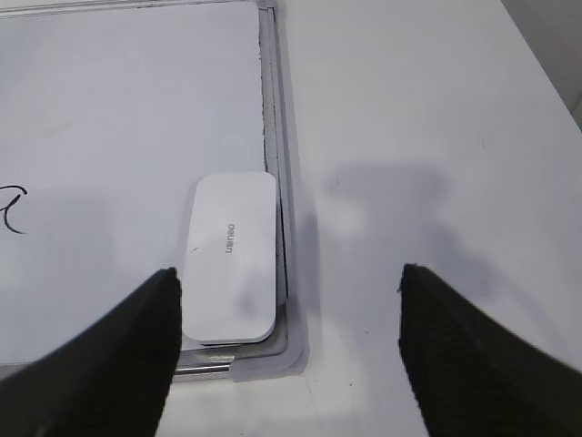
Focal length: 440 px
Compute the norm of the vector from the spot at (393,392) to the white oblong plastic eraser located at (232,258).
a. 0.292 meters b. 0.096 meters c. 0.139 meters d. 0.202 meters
c
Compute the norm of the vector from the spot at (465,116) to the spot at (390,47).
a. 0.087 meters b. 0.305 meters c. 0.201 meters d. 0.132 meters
d
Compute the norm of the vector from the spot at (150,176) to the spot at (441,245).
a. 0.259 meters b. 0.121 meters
a
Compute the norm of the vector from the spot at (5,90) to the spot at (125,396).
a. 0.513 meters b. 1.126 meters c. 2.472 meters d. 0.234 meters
a
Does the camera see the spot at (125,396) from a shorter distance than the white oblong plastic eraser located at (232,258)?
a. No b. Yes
b
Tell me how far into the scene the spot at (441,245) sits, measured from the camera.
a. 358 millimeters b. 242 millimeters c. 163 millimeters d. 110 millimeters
a
